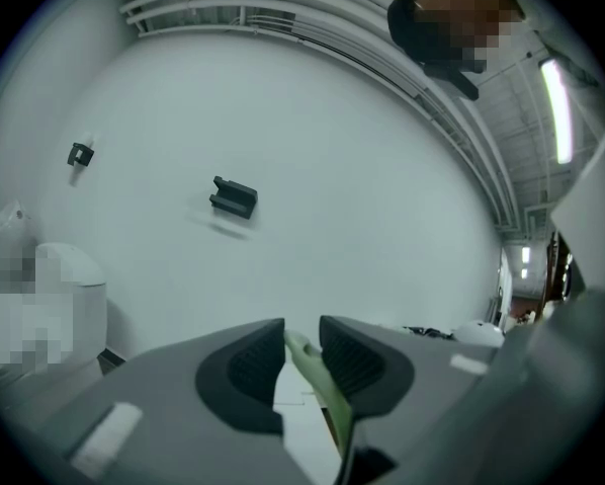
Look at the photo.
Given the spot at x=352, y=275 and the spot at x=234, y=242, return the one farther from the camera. spot at x=352, y=275
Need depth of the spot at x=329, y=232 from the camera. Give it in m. 0.715
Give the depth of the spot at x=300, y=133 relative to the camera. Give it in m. 0.707
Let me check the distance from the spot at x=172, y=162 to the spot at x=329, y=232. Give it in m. 0.825
